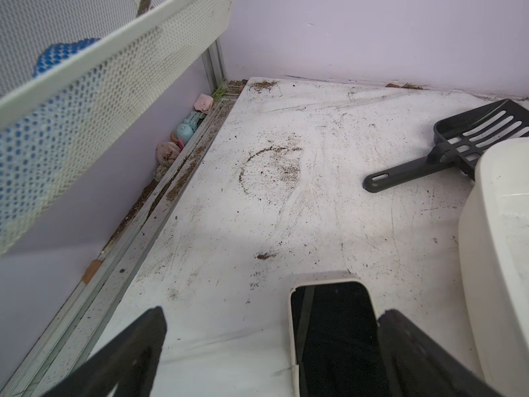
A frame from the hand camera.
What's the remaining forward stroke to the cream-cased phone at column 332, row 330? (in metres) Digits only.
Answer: 0.055
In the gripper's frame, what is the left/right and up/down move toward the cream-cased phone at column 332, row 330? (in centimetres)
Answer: 4.7 to the right and 8.9 down
